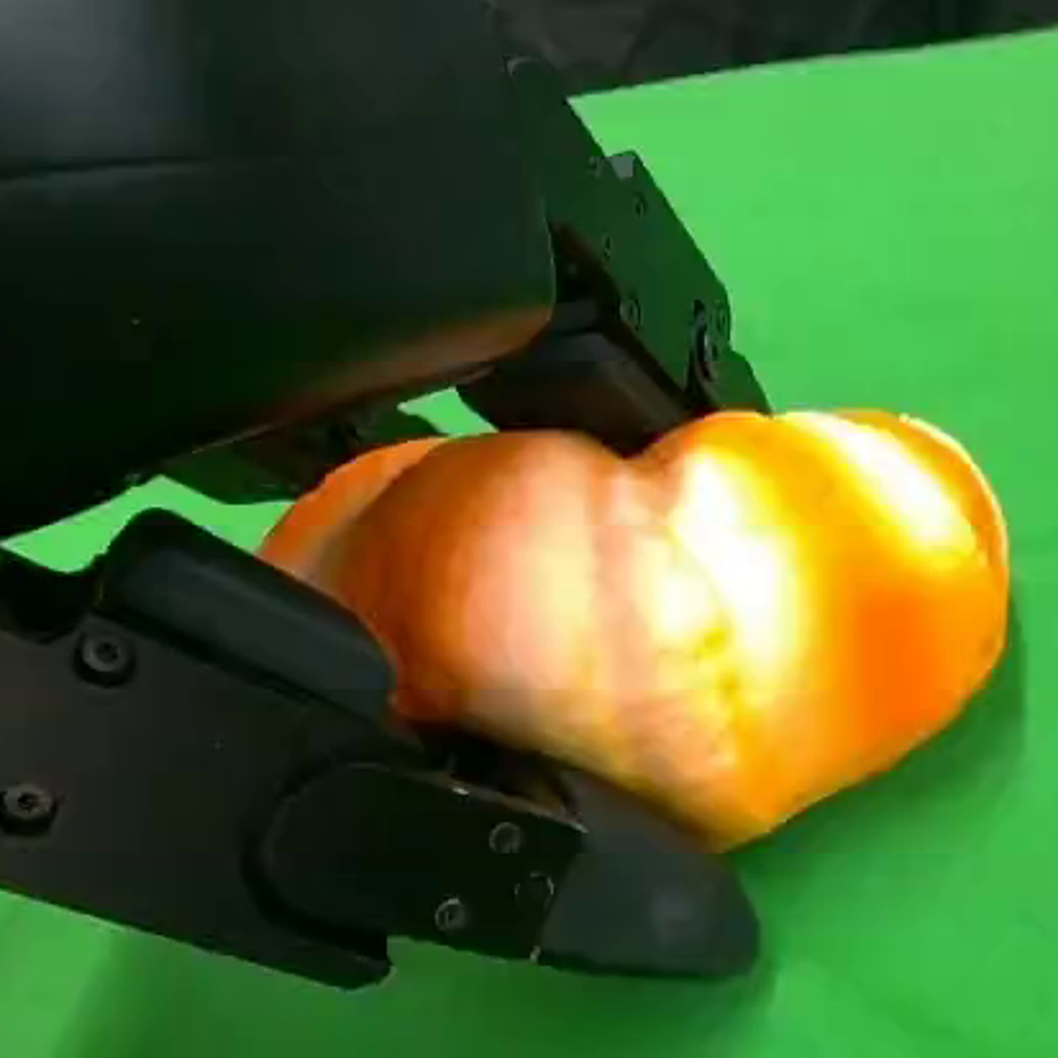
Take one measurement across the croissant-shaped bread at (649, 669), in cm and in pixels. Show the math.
Actual size ≈ 4.0 cm
Edge pixels: (629, 459), (663, 805)
Size in the image = √((663 − 629)² + (805 − 459)²) = 348 px
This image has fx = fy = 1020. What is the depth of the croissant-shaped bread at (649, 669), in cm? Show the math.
Depth = focal length × actual size / size in the image = 1020 × 4.0 / 348 = 11.7 cm
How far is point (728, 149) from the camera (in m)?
0.365
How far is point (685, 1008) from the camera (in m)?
0.121
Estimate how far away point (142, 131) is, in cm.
6.1
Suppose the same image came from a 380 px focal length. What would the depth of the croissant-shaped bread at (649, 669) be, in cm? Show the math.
Depth = focal length × actual size / size in the image = 380 × 4.0 / 348 = 4.4 cm
